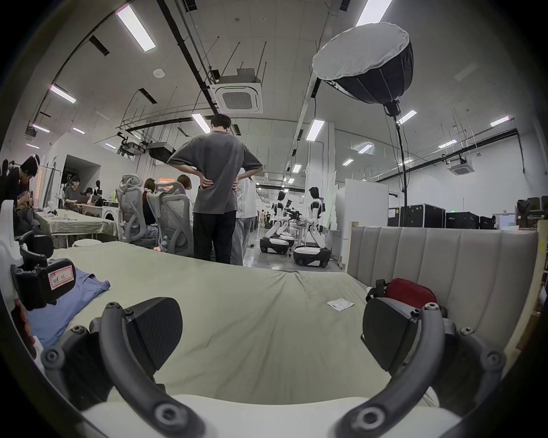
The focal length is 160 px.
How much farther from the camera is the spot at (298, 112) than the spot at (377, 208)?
Approx. 2.27 meters.
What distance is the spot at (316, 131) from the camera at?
Approx. 4.06 meters.
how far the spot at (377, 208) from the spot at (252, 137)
Approx. 5.76 meters.
